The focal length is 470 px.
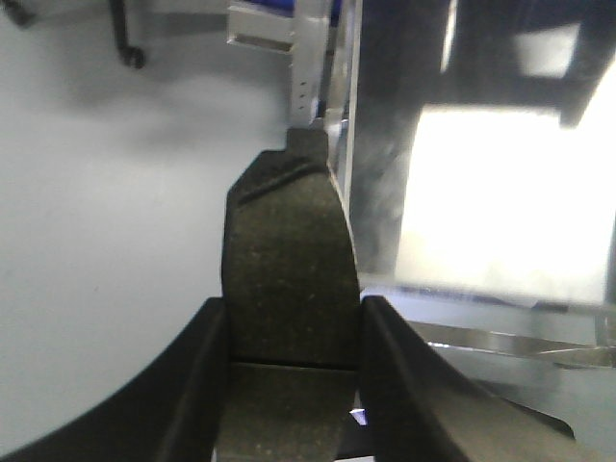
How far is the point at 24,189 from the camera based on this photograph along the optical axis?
3.876 feet

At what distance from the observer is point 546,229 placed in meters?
0.413

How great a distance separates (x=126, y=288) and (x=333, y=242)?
1073 mm

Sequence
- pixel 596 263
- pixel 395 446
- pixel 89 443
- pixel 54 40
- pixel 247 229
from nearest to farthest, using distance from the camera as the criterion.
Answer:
pixel 89 443 → pixel 395 446 → pixel 247 229 → pixel 596 263 → pixel 54 40

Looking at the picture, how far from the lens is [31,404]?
1004 mm

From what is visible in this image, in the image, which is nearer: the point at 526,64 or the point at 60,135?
the point at 526,64

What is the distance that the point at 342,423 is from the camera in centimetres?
11.9

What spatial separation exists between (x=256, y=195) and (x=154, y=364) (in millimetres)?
47

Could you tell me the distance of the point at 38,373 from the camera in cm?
102.6

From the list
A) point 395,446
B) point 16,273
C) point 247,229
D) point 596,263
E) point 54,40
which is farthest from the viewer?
point 54,40

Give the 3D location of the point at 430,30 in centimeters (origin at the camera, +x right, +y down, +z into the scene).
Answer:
(11.6, -15.9, 42.5)

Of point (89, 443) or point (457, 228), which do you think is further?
point (457, 228)

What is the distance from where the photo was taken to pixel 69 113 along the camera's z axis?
4.181ft

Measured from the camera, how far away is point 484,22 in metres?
0.429

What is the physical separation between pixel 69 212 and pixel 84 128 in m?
0.240

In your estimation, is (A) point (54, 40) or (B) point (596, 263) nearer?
(B) point (596, 263)

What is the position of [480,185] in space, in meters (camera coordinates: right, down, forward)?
(0.155, -0.021, 0.410)

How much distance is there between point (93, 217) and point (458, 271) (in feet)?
3.235

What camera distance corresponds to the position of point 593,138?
42.4cm

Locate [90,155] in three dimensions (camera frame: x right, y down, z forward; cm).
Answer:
(-53.7, -13.9, 122.8)

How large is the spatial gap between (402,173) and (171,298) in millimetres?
810

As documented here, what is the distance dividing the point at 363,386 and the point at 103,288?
1094mm

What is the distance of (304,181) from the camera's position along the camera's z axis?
119mm
